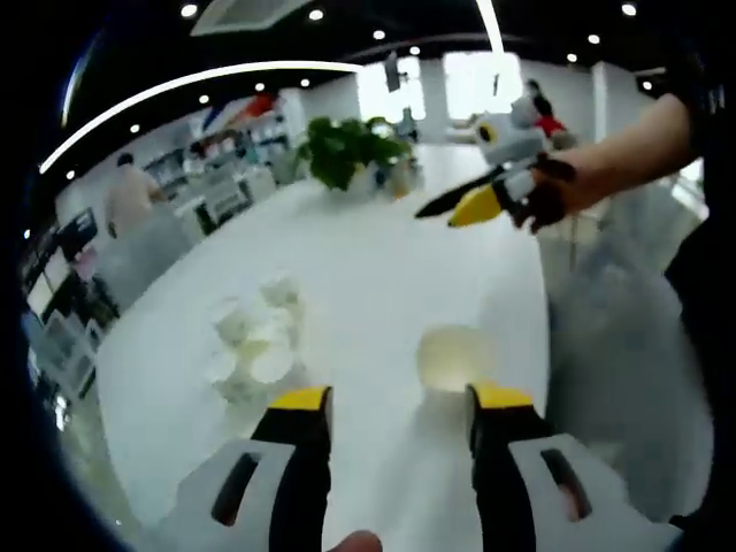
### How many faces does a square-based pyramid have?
Five faces.

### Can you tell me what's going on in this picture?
A gripper with yellow-tipped jaws reaches over a white table holding some pale objects and a leafy green plant, while someone's arm extends in from the right with another yellow and black device.

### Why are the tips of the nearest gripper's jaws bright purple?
They're yellow, not purple.

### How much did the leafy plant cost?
I can't tell its price from the photo.

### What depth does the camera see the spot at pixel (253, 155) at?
115.2 inches

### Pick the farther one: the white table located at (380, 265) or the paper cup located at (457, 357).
the white table

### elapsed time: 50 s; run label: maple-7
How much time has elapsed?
50 seconds.

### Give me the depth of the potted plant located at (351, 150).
25.1 inches

